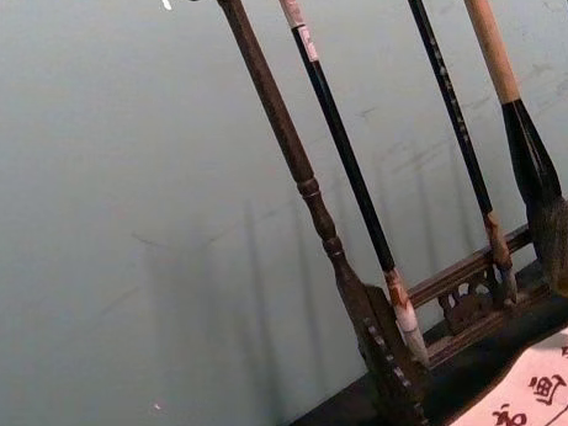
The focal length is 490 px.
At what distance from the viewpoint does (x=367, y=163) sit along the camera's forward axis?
0.424 m

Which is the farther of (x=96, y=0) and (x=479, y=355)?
(x=96, y=0)

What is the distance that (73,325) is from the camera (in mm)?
361

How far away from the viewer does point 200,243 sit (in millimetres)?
385

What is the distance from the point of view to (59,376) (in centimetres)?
36.1

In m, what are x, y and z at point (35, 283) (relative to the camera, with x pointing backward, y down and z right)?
(-0.349, 0.050, -0.177)

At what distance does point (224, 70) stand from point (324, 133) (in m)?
0.093

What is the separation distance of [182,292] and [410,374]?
19.4cm

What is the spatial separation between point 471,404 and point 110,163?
0.935 feet

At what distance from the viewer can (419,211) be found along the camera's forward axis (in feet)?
1.411

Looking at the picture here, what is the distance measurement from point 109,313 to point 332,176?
0.207 meters

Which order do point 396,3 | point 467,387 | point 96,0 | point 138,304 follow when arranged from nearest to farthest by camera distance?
point 467,387
point 96,0
point 138,304
point 396,3

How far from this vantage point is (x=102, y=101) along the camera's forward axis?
1.138ft

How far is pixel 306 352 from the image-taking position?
1.306 feet

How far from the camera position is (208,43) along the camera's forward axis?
1.202 feet

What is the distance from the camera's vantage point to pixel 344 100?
41.3 cm

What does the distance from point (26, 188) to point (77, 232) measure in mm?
44

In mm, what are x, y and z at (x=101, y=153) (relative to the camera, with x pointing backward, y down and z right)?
(-352, -43, -131)

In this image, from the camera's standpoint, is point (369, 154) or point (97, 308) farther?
point (369, 154)

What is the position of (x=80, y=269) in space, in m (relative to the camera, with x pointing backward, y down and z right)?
(-0.358, 0.041, -0.148)

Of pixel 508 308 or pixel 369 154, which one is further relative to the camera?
pixel 369 154

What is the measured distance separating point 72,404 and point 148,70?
0.834 feet

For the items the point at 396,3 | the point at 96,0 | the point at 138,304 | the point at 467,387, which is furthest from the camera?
the point at 396,3
